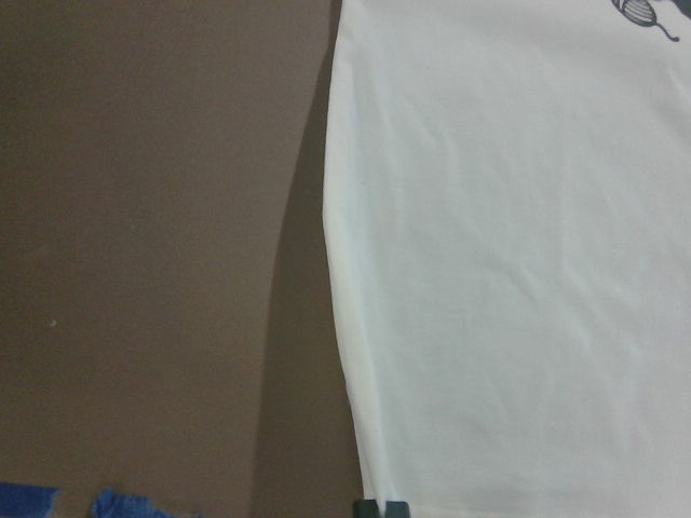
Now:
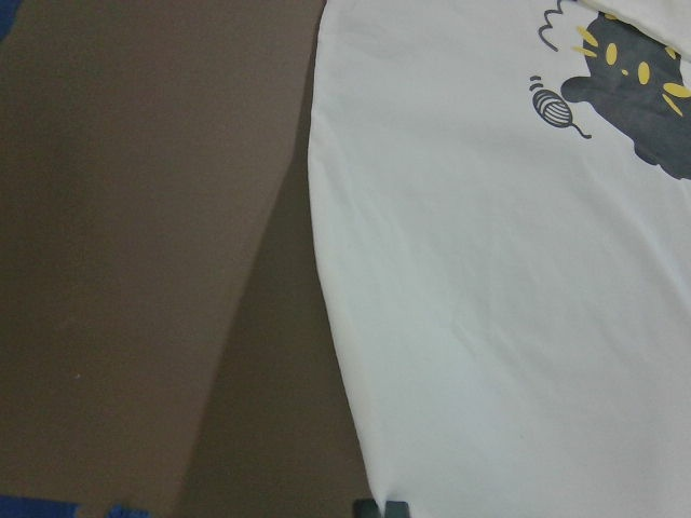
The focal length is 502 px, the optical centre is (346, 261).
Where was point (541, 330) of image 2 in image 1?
[624, 272]
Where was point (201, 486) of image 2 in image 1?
[215, 463]
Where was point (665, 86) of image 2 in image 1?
out of view
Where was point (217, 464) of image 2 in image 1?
[235, 436]
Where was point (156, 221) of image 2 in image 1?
[147, 128]
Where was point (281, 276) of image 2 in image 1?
[309, 202]
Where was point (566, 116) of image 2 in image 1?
[649, 14]
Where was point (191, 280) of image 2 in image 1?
[195, 204]
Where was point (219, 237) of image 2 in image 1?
[230, 151]
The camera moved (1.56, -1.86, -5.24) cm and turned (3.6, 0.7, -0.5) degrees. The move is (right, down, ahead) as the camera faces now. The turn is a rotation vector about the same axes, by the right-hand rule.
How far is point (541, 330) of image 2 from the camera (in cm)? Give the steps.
In image 1: (624, 272)
Lens distortion: small
Corrected for the turn = (624, 272) rotated by (-3.6, -0.7, 0.5) degrees = (617, 306)
Parallax in x = 617 − 541 = 76 px
Pixels from centre = 617 − 346 = 271 px
Depth = (focal length × move right − pixels from centre × move ahead) / parallax = (502 × 1.56 − 271 × (-5.24)) / 76 = (783.12 − (-1420.04)) / 76 = 2203.16 / 76 = 29.0 cm
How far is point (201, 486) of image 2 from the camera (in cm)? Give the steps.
In image 1: (215, 463)
Lens distortion: small
Corrected for the turn = (215, 463) rotated by (-3.6, -0.7, 0.5) degrees = (203, 500)
Parallax in y = 500 − 486 = 14 px
Pixels from centre = 500 − 261 = 239 px
Depth = (focal length × move down − pixels from centre × move ahead) / parallax = (502 × (-1.86) − 239 × (-5.24)) / 14 = (-933.72 − (-1252.36)) / 14 = 318.64 / 14 = 22.8 cm
